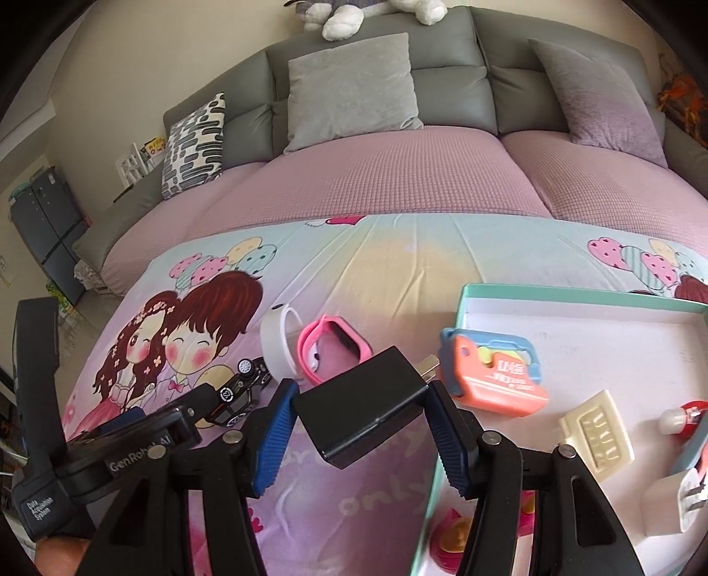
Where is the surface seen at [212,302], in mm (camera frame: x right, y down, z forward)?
(-173, -13, 289)

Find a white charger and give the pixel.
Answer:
(683,496)

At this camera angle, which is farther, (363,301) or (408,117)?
(408,117)

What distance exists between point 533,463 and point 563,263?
223 mm

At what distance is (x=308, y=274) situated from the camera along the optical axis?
10.87 inches

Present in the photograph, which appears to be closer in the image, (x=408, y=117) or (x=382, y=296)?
(x=382, y=296)

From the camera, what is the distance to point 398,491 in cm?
13.8

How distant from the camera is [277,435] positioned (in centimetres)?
8.5

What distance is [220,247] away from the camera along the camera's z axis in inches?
15.05

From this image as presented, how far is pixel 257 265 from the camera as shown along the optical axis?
312 mm

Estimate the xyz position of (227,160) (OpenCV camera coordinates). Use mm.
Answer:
(-520, -605, 864)

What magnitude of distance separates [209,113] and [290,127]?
429 millimetres

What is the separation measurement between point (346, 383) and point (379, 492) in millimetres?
90

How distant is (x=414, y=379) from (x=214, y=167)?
107.4 cm

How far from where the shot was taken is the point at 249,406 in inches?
7.43

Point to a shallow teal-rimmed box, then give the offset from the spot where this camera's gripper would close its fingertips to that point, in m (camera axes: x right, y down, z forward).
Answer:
[575, 294], offset (0.159, -0.050, 0.025)

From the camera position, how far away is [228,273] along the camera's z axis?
0.318 m

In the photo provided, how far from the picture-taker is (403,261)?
0.256 meters

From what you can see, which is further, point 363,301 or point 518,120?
point 518,120

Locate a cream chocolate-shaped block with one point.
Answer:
(594, 427)

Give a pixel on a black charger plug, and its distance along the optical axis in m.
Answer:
(361, 409), 0.095 m
